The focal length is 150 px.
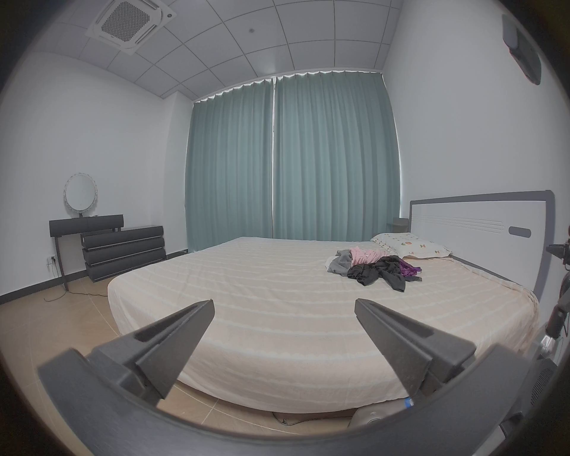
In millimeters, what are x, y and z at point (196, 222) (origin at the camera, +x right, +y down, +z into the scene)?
(-1503, -83, 2404)

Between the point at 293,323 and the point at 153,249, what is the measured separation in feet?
8.191

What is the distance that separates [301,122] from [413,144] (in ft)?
4.652

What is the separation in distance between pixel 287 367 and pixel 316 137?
2197 millimetres

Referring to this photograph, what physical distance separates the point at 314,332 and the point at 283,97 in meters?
2.662

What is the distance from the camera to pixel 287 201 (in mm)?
1998

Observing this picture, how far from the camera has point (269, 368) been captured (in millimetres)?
271

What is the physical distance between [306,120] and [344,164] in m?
0.802

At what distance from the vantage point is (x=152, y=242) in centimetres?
185.9

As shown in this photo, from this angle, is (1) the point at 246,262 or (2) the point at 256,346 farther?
(1) the point at 246,262

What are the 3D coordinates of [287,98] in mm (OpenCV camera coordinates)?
(49, -1887, 1832)

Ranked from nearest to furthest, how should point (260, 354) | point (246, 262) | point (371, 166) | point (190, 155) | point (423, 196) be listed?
point (260, 354), point (246, 262), point (423, 196), point (371, 166), point (190, 155)

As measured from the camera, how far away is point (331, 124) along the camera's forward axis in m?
1.754

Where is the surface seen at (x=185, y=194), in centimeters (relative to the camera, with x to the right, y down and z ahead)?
(-175.7, -58.0, 239.7)

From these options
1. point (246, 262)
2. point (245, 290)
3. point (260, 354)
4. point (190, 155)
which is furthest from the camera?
point (190, 155)

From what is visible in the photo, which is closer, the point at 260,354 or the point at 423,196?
the point at 260,354

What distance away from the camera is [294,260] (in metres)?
0.973

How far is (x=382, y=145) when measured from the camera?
164.8 centimetres

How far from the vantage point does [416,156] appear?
1201 millimetres

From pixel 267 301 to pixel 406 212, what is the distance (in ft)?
6.092

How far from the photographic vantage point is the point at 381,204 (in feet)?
5.747

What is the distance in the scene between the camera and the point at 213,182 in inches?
88.23

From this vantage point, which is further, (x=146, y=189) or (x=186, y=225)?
(x=186, y=225)
